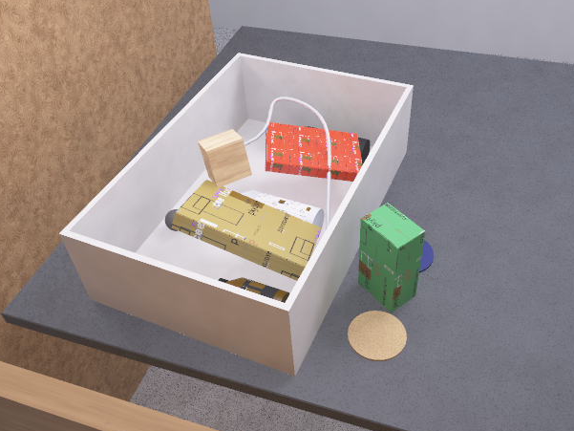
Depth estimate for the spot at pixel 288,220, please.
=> 104 centimeters
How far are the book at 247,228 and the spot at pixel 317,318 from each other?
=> 18 centimeters
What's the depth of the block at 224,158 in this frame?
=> 103 centimeters
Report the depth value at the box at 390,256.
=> 91 centimeters
